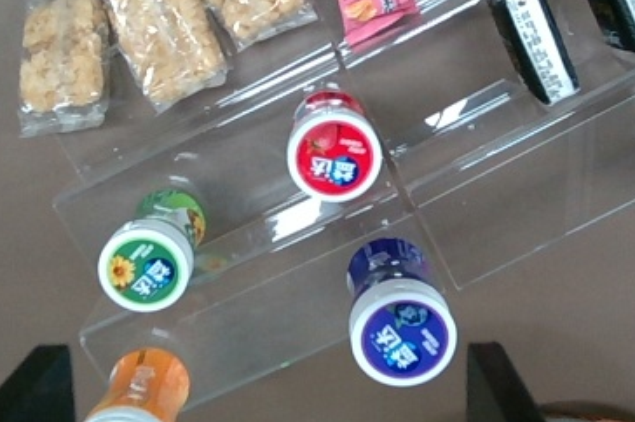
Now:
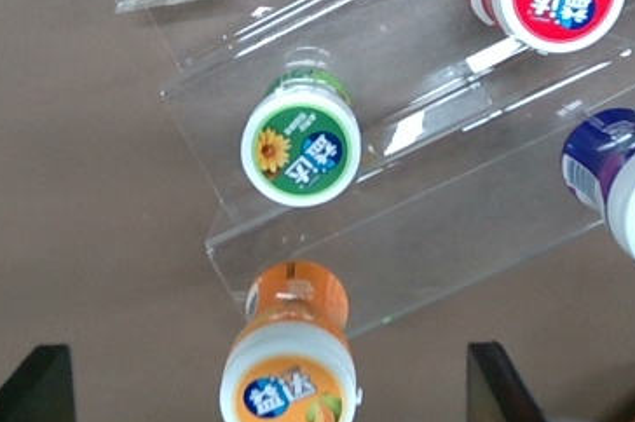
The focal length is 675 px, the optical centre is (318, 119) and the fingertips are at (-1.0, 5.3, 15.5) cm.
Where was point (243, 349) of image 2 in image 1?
out of view
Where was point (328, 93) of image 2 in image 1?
[165, 227]
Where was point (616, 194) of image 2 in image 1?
[351, 320]
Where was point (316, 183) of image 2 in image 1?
[155, 295]
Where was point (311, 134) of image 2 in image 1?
[150, 259]
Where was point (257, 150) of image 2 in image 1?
[110, 271]
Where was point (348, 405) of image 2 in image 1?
out of view
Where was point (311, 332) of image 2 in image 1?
[135, 414]
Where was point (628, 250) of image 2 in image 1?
[356, 361]
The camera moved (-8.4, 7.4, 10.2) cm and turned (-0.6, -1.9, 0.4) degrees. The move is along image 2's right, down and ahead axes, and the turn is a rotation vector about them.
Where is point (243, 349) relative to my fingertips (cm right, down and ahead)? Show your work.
Match in image 1: out of view, so can't triangulate
Depth by eye ≈ 26.5 cm
Right of the camera = (x - centre x) × depth / focal length = (243 - 318) × 26.5 / 675 = -2.9 cm
Down from the camera = (y - centre y) × depth / focal length = (349 - 119) × 26.5 / 675 = 9.0 cm
Offset = (right, down, depth) - fingertips = (-2.9, 9.0, 26.5) - (-1.0, 5.3, 15.5) = (-1.9, 3.7, 11.0) cm
Would the fingertips close on that exact spot? no
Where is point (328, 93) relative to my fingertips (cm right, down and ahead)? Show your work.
Match in image 1: (165, 227)
Lens distortion: small
With the camera's turn undone = (165, 227) rotated by (0.6, 1.9, -0.4) degrees = (189, 220)
Shift in x = 189 - 328 = -139 px
Pixels from centre = 189 - 318 = -129 px
Depth = (focal length × move right - pixels from centre × move ahead) / shift = (675 × (-8.4) - (-129) × 10.2) / (-139) = (-5670 - (-1315.8)) / (-139) = -4354.2 / (-139) = 31.3 cm
Right of the camera = (x - centre x) × depth / focal length = (328 - 318) × 31.3 / 675 = 0.5 cm
Down from the camera = (y - centre y) × depth / focal length = (93 - 119) × 31.3 / 675 = -1.2 cm
Offset = (right, down, depth) - fingertips = (0.5, -1.2, 31.3) - (-1.0, 5.3, 15.5) = (1.5, -6.5, 15.8) cm
Would the fingertips close on that exact spot? no
